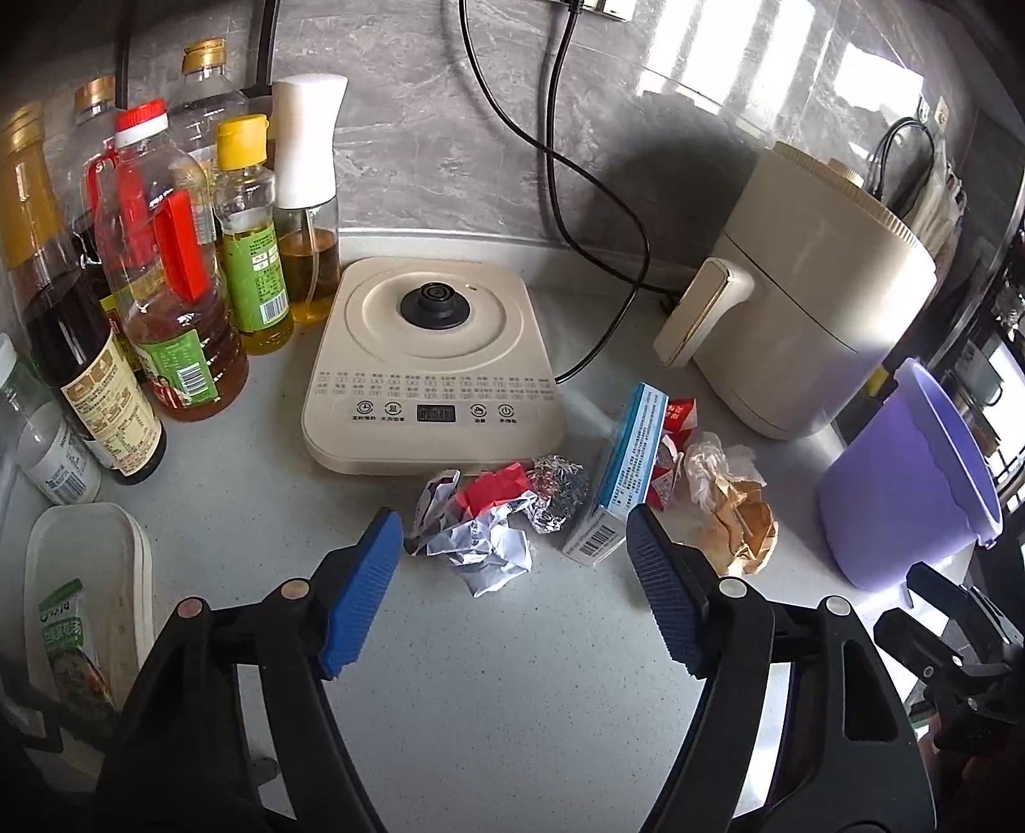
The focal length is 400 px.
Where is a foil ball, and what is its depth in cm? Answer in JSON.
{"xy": [560, 491], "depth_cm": 20.8}
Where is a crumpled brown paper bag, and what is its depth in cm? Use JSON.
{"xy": [735, 512], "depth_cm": 23.1}
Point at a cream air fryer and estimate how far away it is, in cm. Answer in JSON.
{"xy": [814, 281], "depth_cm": 23.4}
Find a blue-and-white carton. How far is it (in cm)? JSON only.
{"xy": [619, 474], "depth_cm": 19.5}
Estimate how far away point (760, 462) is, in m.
0.318
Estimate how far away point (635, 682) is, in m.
0.179
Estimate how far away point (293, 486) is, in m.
0.213
